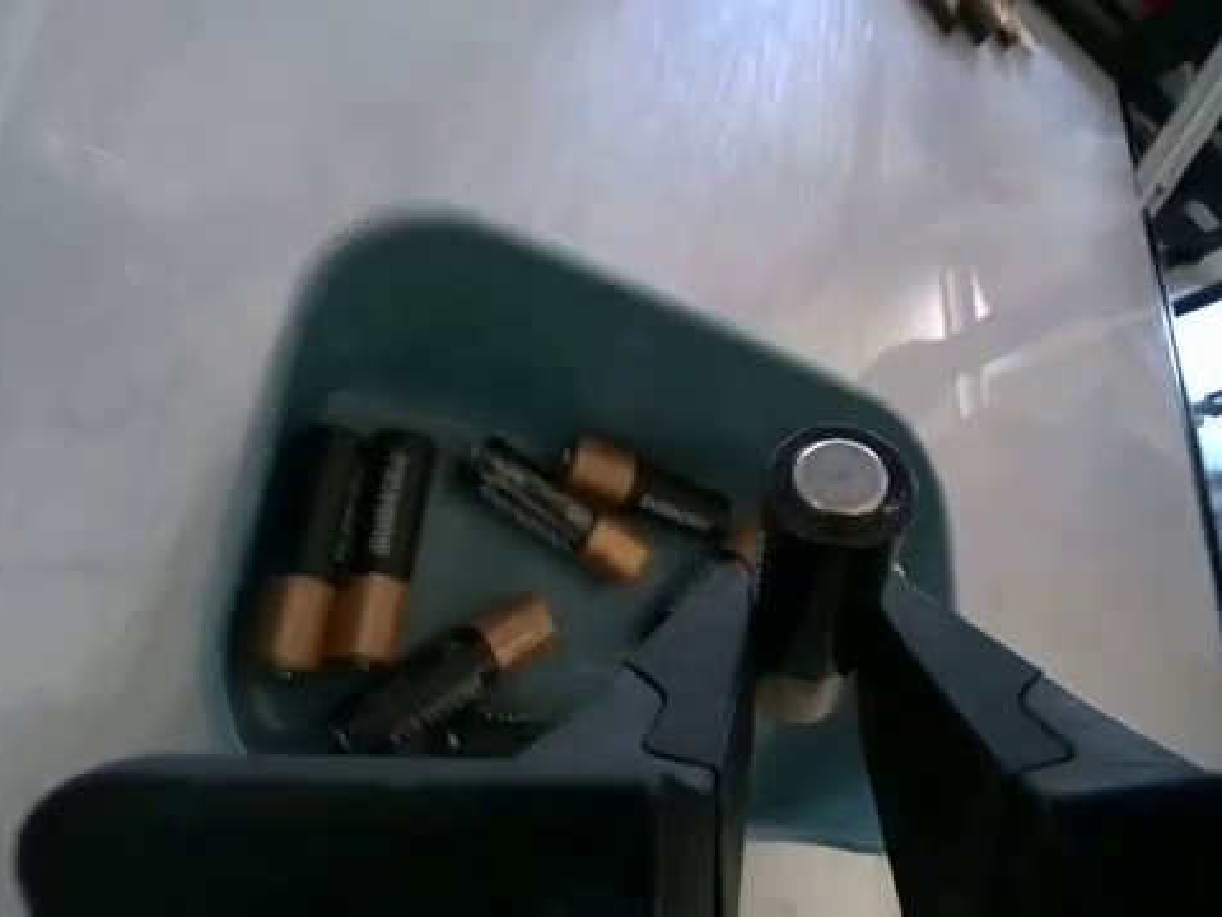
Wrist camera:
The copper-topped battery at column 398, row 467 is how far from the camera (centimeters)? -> Roughly 16.8 centimeters.
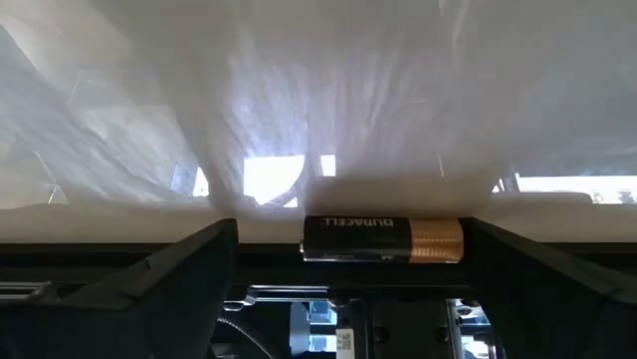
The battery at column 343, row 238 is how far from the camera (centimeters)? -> Roughly 10.1 centimeters.
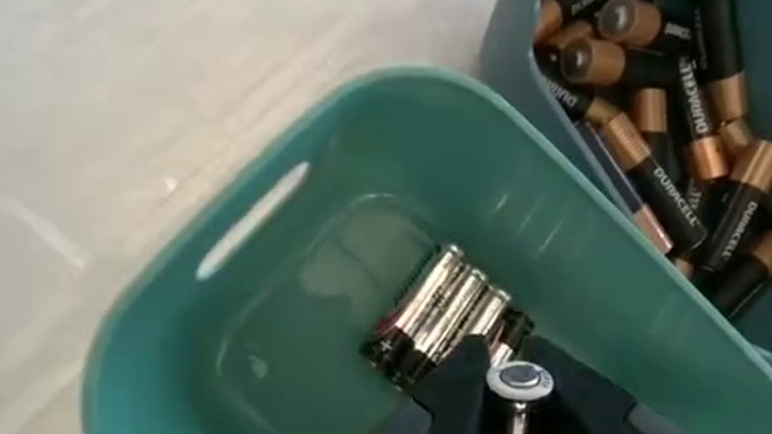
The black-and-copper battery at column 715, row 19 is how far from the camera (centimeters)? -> Roughly 17.5 centimeters.
